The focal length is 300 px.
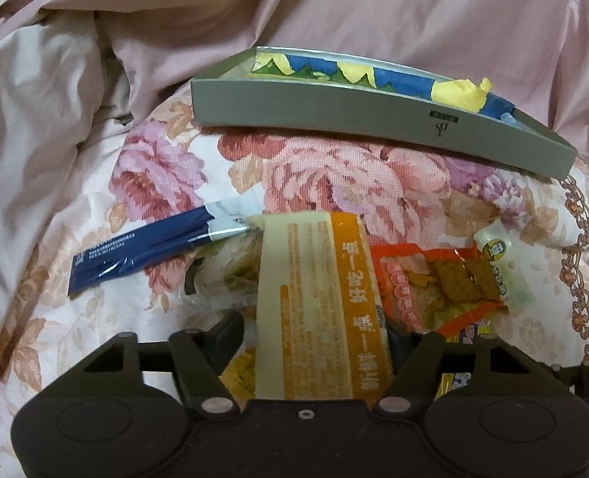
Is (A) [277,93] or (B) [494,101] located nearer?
(A) [277,93]

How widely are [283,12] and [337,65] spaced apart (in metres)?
0.127

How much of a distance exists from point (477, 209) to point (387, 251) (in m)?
0.094

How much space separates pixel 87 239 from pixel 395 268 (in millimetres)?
262

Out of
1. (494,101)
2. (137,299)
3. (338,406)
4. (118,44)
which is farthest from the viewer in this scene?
(494,101)

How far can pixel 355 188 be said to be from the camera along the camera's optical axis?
0.223 m

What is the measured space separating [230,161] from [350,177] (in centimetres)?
9.4

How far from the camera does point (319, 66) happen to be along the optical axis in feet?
1.233

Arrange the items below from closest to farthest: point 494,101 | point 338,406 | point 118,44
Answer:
point 338,406 < point 118,44 < point 494,101

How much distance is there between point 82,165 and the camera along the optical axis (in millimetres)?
259

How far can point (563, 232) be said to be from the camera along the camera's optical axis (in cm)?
20.5

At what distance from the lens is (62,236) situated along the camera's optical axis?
0.704ft

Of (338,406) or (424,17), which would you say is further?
(424,17)

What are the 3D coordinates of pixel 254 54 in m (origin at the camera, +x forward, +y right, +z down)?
(0.364, -0.058, -0.258)

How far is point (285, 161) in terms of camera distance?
22.5 centimetres

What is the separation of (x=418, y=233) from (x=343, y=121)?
0.352ft

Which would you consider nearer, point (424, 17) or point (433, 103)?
point (433, 103)

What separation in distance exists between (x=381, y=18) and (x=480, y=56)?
19.0cm

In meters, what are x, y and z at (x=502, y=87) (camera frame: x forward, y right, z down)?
(0.428, 0.399, -0.299)

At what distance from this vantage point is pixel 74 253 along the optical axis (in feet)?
0.713

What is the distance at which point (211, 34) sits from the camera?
0.316m

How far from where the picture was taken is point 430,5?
12.86 inches

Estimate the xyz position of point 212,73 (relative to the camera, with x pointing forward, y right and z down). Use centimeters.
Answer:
(22.8, -7.2, -14.3)
